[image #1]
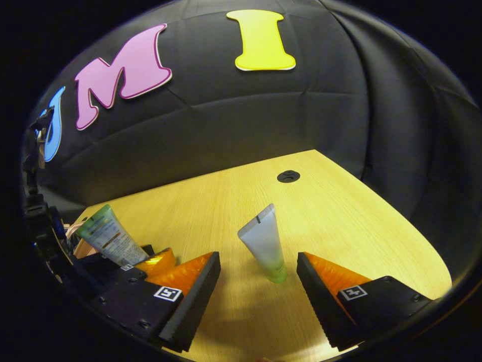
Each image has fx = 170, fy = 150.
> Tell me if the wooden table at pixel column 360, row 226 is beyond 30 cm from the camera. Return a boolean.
false
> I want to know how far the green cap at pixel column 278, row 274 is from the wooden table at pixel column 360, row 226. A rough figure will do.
approximately 15 cm
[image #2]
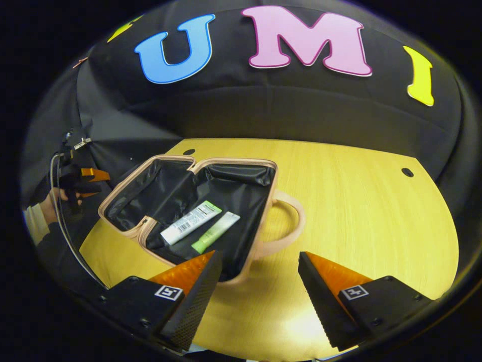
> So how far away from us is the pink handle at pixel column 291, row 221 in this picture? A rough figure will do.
approximately 32 cm
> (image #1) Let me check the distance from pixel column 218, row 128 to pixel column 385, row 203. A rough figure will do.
approximately 43 cm
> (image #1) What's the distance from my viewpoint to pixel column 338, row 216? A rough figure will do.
approximately 22 cm
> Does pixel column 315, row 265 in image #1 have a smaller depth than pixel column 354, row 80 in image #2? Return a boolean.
true
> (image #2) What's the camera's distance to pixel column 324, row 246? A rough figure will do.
approximately 26 cm
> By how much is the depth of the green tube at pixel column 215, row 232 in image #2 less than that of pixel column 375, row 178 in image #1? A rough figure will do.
14 cm
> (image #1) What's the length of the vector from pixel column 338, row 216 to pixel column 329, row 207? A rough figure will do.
approximately 3 cm
